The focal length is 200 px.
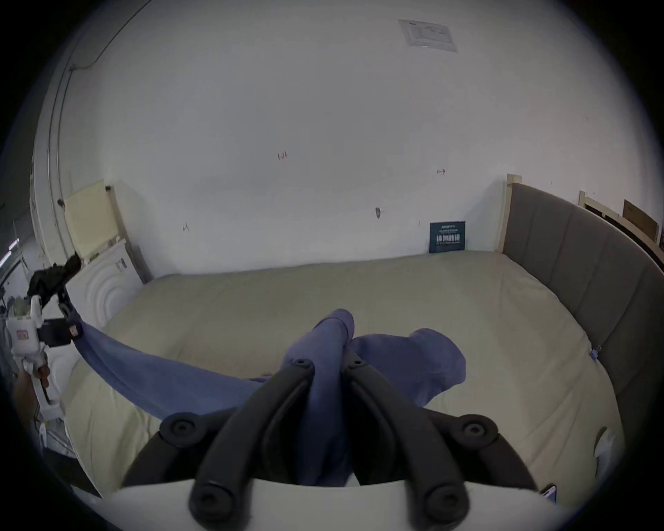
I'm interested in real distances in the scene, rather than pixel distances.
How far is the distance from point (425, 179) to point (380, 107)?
327 millimetres

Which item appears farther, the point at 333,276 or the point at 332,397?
the point at 333,276

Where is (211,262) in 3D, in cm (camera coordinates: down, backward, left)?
(-2.0, -94.5, 65.8)

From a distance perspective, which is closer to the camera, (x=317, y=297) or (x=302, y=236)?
(x=317, y=297)

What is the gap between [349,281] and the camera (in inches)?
26.60

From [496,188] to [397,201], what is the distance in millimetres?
480

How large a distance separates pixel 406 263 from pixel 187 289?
3.298 ft

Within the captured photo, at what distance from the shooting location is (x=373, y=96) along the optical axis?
529mm

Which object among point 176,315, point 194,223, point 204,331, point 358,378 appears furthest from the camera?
point 194,223

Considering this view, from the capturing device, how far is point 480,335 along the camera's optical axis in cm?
36.0

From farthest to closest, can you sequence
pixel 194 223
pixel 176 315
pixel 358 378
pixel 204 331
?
pixel 194 223
pixel 176 315
pixel 204 331
pixel 358 378

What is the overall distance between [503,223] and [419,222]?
42.2 cm

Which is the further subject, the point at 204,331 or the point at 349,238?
the point at 349,238

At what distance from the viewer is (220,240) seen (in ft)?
2.873

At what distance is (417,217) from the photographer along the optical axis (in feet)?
2.436

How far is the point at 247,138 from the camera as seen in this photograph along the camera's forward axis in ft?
2.088

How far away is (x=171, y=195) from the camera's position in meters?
0.772

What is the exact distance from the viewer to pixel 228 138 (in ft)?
2.083

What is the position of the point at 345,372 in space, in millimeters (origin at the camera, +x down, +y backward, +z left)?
(51, -85, -6)

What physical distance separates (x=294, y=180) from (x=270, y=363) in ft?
2.100

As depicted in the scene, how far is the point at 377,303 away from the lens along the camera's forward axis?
547 mm

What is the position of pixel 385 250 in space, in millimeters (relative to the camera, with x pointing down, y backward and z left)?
(-66, -825, -230)

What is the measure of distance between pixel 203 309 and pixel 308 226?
540 millimetres
